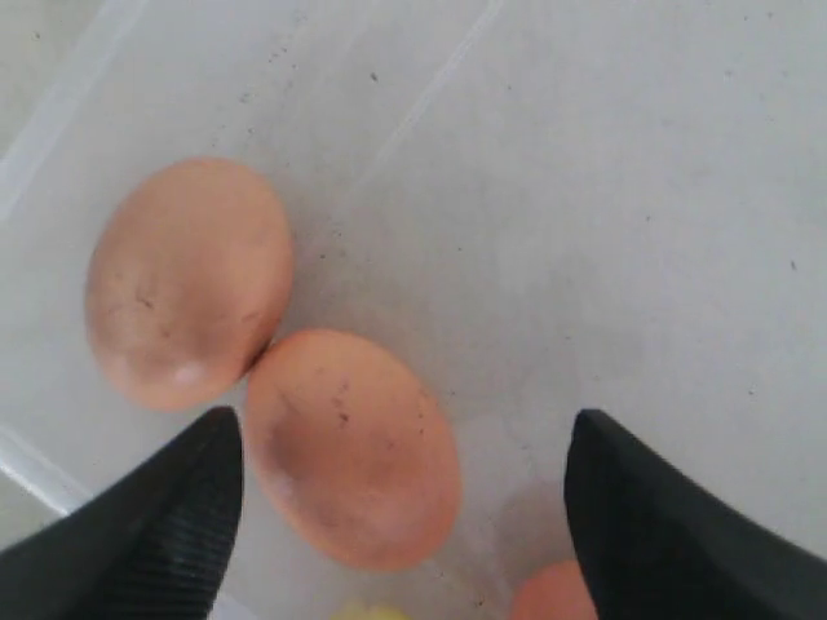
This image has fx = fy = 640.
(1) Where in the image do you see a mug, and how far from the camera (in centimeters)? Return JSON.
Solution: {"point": null, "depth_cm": null}
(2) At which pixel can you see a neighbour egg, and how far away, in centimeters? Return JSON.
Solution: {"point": [188, 278], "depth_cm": 13.0}
